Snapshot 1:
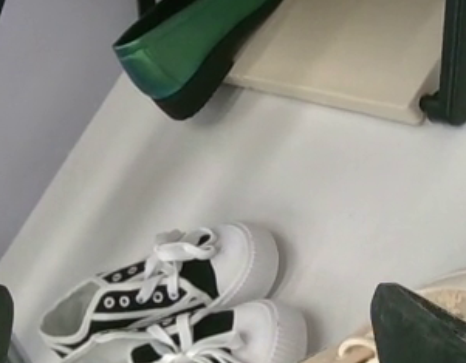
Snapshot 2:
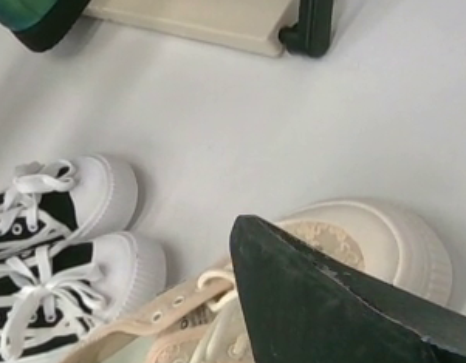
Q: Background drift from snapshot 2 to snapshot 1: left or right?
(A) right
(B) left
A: A
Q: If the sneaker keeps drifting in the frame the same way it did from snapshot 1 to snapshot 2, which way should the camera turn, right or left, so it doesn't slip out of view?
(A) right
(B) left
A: B
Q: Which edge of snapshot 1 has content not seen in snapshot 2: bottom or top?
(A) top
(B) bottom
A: A
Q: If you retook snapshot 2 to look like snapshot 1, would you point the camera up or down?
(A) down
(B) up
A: B
